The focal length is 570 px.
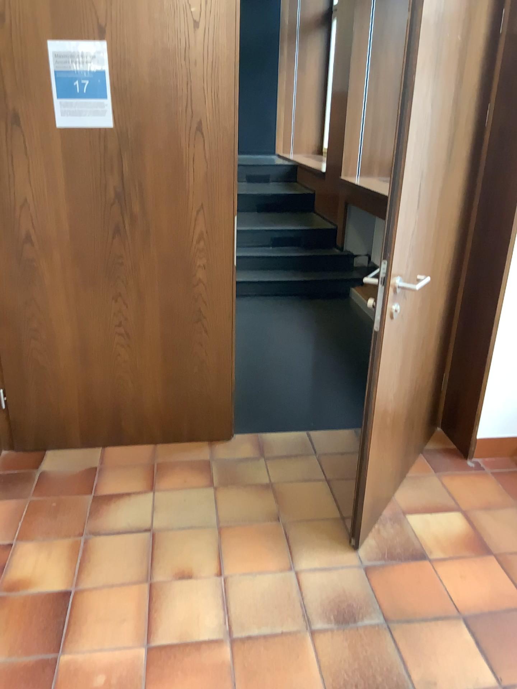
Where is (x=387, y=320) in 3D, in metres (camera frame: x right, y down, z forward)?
(0.41, -0.05, 1.82)

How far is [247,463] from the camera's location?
2635 millimetres

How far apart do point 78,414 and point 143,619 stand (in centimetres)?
111

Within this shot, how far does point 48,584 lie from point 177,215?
1.46 m

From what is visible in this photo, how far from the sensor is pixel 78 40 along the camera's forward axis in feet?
6.87

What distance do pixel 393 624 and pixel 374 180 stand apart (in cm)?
137

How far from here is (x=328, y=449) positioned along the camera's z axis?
2766mm

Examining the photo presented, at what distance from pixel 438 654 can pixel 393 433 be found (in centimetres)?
76

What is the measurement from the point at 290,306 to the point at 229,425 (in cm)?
199

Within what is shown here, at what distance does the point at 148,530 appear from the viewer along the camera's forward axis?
85.5 inches

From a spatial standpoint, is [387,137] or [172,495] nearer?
[387,137]

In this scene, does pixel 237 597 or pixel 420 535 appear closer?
pixel 237 597

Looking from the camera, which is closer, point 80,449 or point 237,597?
point 237,597

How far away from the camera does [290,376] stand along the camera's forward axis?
11.4ft

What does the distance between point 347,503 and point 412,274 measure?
3.26 feet

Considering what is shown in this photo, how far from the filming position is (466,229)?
2.59 meters

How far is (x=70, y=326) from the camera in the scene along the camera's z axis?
250cm

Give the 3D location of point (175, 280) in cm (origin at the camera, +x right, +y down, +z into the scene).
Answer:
(-36, -25, 249)

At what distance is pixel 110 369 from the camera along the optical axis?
2596 millimetres

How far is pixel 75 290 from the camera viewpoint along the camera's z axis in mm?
2449

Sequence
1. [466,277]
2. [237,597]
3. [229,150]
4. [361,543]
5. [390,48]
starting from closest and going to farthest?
[390,48] < [237,597] < [361,543] < [229,150] < [466,277]

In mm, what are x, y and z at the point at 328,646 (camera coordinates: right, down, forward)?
(213, 926, 1717)

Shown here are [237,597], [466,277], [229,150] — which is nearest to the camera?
[237,597]
